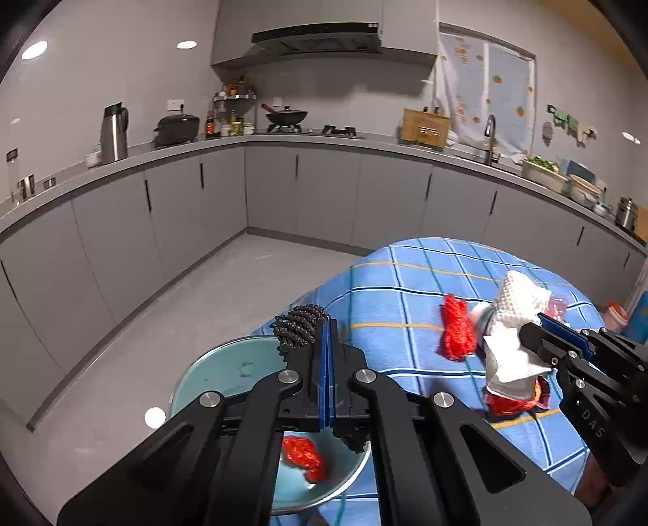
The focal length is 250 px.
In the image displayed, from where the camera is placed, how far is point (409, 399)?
0.07 m

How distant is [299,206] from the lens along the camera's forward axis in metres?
1.68

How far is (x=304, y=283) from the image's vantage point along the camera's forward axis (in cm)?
145.1

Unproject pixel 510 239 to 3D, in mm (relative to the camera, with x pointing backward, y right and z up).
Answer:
(-1297, 1215, 174)

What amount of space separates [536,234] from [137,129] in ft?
9.04

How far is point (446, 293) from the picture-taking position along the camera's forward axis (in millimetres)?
390

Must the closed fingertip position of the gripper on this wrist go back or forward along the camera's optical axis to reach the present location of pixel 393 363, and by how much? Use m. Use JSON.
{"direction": "forward", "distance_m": 0.132}

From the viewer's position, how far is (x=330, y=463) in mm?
295

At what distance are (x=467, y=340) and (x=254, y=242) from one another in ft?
5.71

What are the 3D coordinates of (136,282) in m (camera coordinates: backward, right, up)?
(-0.968, -0.921, -0.082)

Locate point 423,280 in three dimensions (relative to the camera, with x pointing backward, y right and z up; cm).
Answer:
(-41.6, 17.5, -2.5)

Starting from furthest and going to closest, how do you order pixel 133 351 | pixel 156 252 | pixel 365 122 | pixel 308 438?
pixel 365 122, pixel 156 252, pixel 133 351, pixel 308 438

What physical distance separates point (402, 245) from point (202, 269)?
135.1cm

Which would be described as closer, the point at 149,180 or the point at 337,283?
the point at 337,283

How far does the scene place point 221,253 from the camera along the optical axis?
1.66m

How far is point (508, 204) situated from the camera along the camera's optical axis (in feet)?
3.96

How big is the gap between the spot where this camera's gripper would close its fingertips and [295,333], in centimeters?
3.4

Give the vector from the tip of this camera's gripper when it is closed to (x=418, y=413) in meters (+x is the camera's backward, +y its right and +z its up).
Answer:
(0.065, 0.030, -0.013)

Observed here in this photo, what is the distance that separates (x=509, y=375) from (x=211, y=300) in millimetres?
1350

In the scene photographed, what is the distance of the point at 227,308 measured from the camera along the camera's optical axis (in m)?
1.21

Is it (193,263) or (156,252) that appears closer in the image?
(156,252)

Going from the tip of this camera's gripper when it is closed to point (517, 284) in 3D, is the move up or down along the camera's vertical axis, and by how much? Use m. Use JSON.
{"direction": "up", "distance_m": 0.019}

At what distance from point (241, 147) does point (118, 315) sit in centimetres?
130.6

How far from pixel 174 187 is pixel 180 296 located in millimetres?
602

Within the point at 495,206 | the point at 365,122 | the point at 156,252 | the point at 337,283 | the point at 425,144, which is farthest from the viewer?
the point at 365,122

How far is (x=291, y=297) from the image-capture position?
1.33 metres
